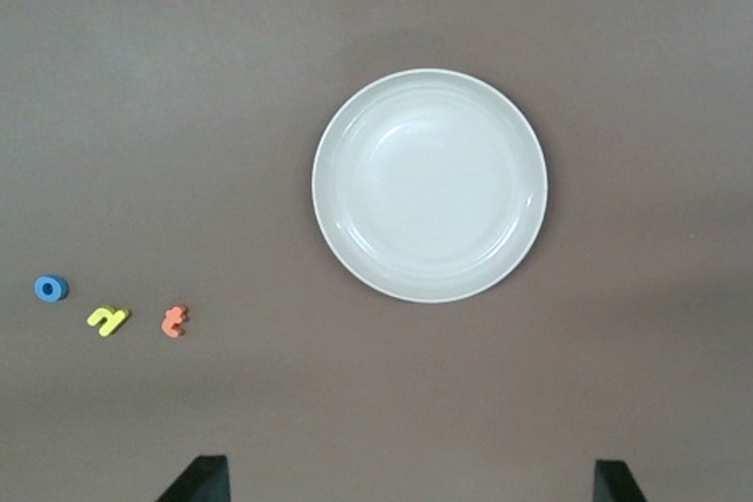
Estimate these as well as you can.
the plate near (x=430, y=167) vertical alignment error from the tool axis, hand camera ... Up 9 cm.
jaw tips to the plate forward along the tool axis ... 38 cm.
